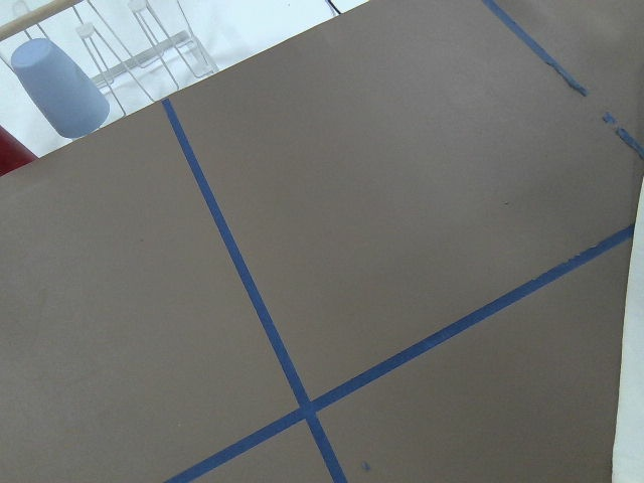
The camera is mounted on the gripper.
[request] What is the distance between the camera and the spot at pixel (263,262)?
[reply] Roughly 465 millimeters.
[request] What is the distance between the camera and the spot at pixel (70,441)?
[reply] Roughly 418 millimeters.
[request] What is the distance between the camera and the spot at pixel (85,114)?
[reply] Roughly 594 millimeters.
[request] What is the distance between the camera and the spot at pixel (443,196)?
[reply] Roughly 469 millimeters.
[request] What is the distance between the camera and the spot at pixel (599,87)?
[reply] Roughly 497 millimeters.
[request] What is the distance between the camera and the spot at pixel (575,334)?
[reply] Roughly 402 millimeters.
